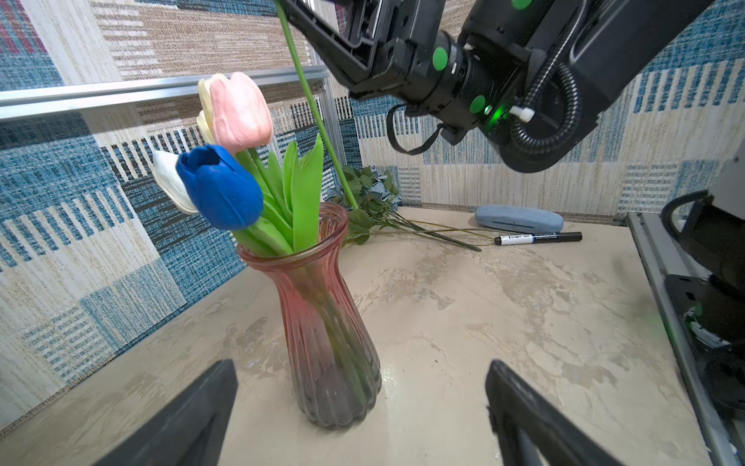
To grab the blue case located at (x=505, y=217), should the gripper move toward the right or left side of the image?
right
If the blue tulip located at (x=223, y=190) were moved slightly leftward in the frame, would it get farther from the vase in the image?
yes
